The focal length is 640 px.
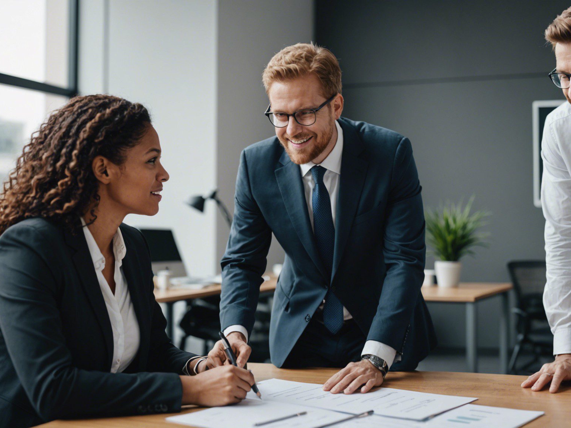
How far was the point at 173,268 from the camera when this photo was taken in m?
4.66

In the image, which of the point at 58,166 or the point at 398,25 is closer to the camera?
the point at 58,166

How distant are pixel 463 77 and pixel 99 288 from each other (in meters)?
5.33

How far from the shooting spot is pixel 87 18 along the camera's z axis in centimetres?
572

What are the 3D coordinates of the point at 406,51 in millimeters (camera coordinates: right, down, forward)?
(1208, -1620, 6345)

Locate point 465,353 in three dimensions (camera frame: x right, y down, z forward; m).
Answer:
(1.70, 1.32, 5.96)

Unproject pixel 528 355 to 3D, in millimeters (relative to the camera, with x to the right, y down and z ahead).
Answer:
(2187, 1277, 5670)

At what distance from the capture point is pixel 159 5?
548 centimetres

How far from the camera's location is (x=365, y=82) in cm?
653

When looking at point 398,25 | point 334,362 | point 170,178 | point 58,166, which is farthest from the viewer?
point 398,25

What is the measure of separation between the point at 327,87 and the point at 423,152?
4695mm

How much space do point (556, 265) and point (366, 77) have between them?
16.4 feet

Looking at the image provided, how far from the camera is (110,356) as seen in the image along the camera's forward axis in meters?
1.45

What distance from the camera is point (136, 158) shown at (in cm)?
156

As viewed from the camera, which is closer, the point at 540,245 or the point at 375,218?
the point at 375,218

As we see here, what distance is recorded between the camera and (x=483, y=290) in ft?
14.0

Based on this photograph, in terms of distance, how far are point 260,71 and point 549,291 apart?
4.56m

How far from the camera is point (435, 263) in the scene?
4.93 metres

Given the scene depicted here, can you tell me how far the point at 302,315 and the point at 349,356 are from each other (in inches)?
7.0

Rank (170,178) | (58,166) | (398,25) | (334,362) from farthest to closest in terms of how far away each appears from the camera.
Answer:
(398,25) > (170,178) > (334,362) > (58,166)

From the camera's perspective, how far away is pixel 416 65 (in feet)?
20.7

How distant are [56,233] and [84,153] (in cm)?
20
